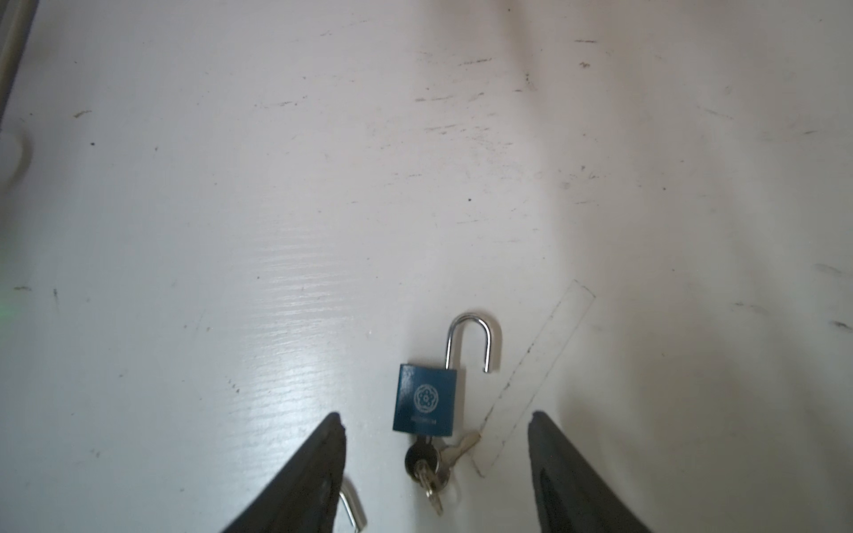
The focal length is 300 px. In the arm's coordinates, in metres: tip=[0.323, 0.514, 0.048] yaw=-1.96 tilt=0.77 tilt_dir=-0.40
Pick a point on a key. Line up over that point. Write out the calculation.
Key: pixel (421, 458)
Where the gripper would land: (434, 413)
Gap right in the image ≈ -0.005 m
Gap up in the image ≈ -0.017 m
Image right, in the arm's axes = (cos(yaw), sin(yaw)) = (cos(-1.96), sin(-1.96)) = (-0.379, -0.925)
Image up, in the arm's axes = (-sin(yaw), cos(yaw)) = (0.925, -0.379)
Move = gap right * image right + gap up * image up = -0.005 * (-0.379, -0.925) + (-0.017) * (0.925, -0.379) = (-0.014, 0.011) m
New position = tip + move = (0.323, 0.514) + (-0.014, 0.011) = (0.309, 0.525) m
Length of the move = sqrt((-0.014)^2 + 0.011^2) = 0.018 m
Lined up to begin with (within 0.02 m)? 0.018 < 0.02, so yes
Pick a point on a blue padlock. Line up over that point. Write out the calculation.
Blue padlock: pixel (427, 399)
Where the gripper would land: (434, 413)
Gap right in the image ≈ -0.003 m
Gap up in the image ≈ 0.004 m
Image right, in the arm's axes = (cos(yaw), sin(yaw)) = (cos(-1.96), sin(-1.96)) = (-0.379, -0.925)
Image up, in the arm's axes = (-sin(yaw), cos(yaw)) = (0.925, -0.379)
Move = gap right * image right + gap up * image up = -0.003 * (-0.379, -0.925) + 0.004 * (0.925, -0.379) = (0.005, 0.001) m
New position = tip + move = (0.323, 0.514) + (0.005, 0.001) = (0.328, 0.515) m
Length of the move = sqrt(0.005^2 + 0.001^2) = 0.005 m
Lined up to begin with (within 0.02 m)? 0.005 < 0.02, so yes
